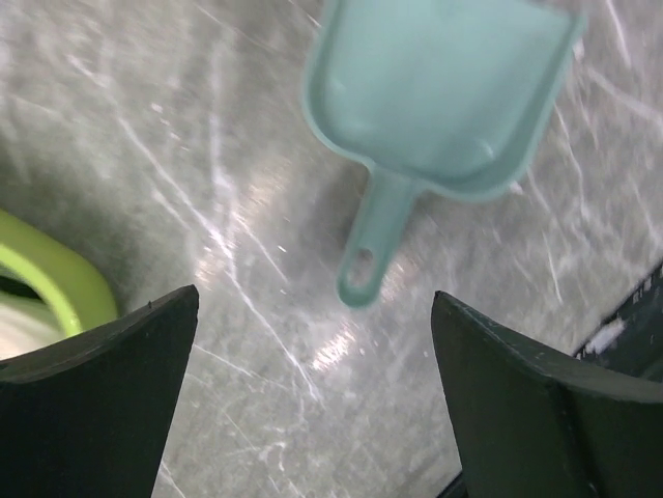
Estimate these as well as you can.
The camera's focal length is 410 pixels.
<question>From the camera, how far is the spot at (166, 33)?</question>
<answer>24.9 centimetres</answer>
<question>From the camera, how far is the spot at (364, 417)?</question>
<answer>29.3 centimetres</answer>
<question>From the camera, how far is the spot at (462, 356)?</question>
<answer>11.1 centimetres</answer>
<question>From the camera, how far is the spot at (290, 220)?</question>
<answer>26.8 centimetres</answer>
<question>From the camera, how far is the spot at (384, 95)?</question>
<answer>25.2 centimetres</answer>
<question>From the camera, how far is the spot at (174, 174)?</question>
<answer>26.4 centimetres</answer>
